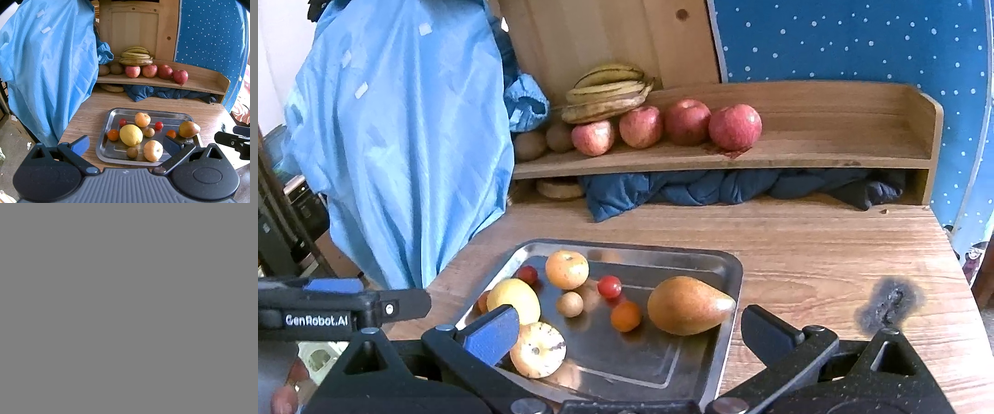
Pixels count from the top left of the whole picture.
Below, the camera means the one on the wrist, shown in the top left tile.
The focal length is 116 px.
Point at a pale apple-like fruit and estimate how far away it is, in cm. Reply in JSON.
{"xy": [153, 150], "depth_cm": 24.6}
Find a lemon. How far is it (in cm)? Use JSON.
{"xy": [130, 135], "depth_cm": 27.3}
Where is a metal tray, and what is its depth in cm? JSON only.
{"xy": [109, 116], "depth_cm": 36.9}
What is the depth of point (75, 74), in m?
0.385
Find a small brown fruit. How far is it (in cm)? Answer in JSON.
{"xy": [132, 152], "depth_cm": 26.5}
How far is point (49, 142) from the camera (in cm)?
36.4
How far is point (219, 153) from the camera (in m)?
0.064
